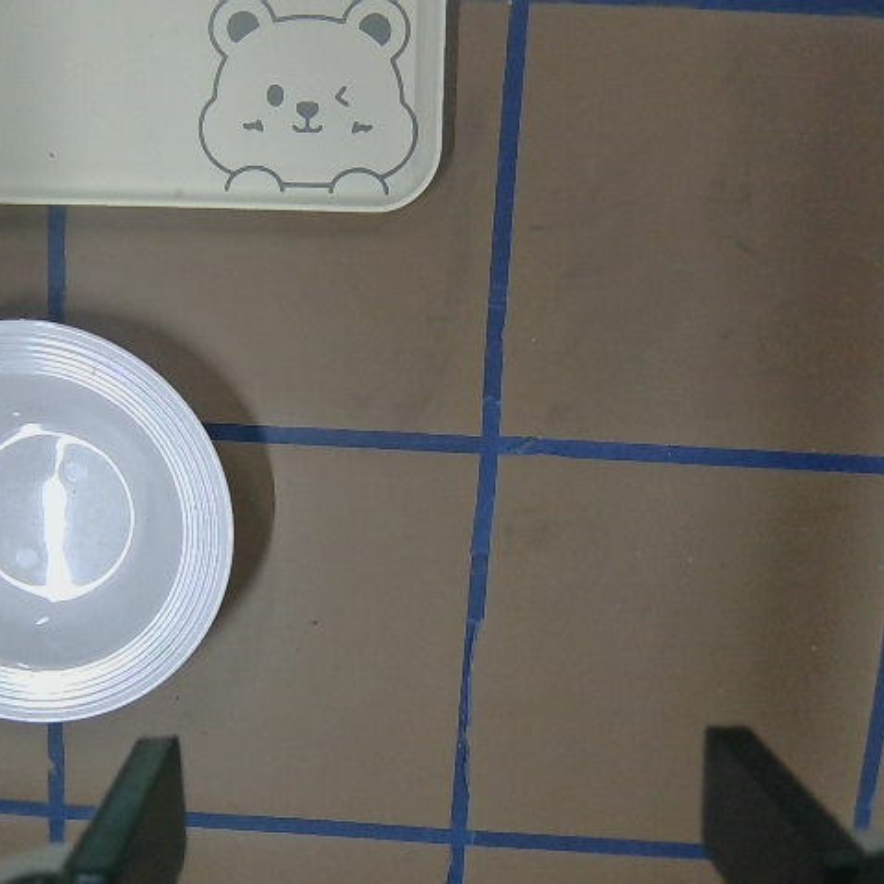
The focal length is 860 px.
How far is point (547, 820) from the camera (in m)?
0.51
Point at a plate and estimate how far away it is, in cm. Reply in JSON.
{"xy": [28, 505], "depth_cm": 48.8}
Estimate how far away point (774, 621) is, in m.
0.49
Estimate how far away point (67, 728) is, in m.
0.52
